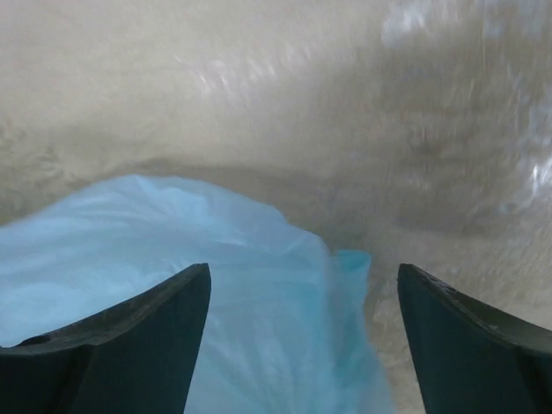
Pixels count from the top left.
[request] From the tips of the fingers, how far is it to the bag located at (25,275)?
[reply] Around 7.2 inches to the bag located at (25,275).
